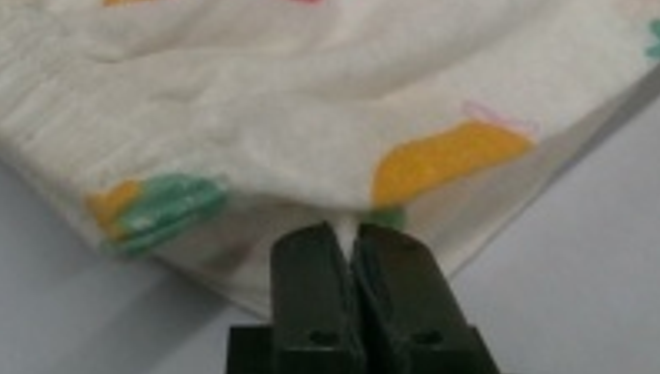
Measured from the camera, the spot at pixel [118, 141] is 9.1 centimetres away.
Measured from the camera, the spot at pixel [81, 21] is 10.8 centimetres away.
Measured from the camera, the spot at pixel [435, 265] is 8.7 centimetres away.
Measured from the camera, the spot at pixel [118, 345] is 10.8 centimetres away.
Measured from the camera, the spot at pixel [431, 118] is 11.0 centimetres away.
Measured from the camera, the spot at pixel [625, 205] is 13.2 centimetres away.
